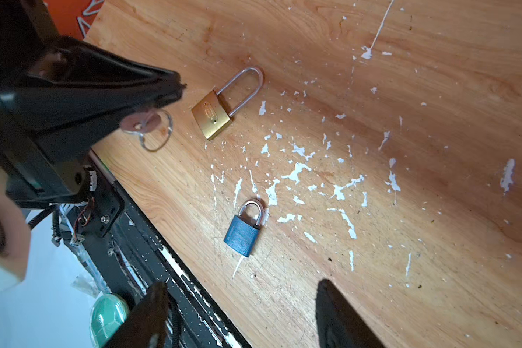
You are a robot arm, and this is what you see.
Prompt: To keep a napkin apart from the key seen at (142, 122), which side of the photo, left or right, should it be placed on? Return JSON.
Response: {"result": "right"}

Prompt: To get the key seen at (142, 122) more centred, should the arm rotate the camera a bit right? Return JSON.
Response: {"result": "no"}

